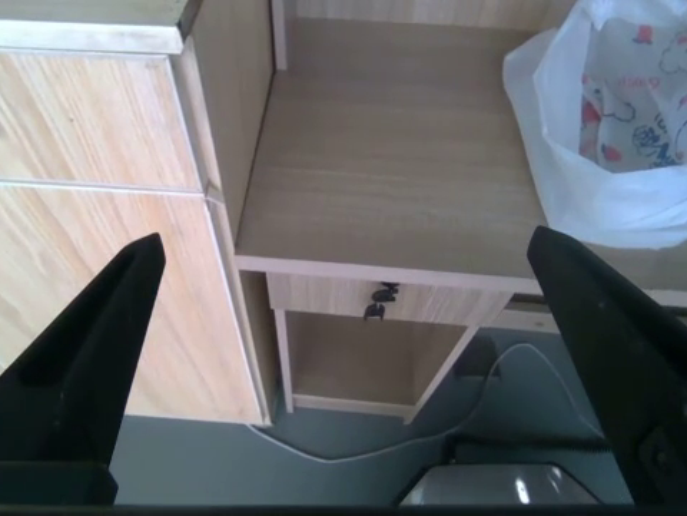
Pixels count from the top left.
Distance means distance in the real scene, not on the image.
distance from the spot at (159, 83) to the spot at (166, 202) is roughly 12.6cm
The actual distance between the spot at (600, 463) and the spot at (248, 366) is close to 84.8cm.
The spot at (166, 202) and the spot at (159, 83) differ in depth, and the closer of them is the spot at (159, 83).
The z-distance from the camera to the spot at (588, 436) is 112.4cm.
